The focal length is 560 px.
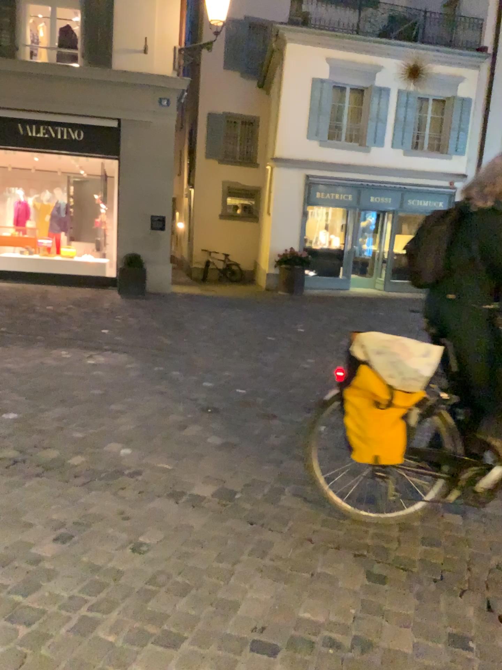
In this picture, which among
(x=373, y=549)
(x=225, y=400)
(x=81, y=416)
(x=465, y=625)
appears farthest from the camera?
(x=225, y=400)

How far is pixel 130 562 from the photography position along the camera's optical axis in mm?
2184

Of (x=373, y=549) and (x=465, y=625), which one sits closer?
(x=465, y=625)

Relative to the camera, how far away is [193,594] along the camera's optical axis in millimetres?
2023

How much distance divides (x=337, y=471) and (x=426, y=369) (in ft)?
3.38

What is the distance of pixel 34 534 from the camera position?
234cm

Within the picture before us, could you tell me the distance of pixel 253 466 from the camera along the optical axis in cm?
317

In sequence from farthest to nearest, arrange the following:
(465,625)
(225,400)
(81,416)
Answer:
(225,400), (81,416), (465,625)

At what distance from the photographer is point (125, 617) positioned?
1.87 m

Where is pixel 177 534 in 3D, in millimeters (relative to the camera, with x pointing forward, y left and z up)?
(2420, 313, -893)

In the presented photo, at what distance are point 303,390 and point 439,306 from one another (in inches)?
95.3

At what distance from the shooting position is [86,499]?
2656 millimetres

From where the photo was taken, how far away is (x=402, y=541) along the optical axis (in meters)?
2.48

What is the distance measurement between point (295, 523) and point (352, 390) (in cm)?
74

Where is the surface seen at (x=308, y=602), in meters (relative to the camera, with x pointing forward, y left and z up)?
(2.03, -0.21, -1.00)

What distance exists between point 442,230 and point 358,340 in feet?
1.98

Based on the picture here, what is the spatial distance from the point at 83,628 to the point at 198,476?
4.07ft

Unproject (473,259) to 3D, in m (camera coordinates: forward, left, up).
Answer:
(2.24, -0.90, 0.27)

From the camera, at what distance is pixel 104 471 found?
2979 mm

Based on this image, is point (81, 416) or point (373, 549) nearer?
point (373, 549)

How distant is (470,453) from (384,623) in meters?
0.95

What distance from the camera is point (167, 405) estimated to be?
4062 millimetres
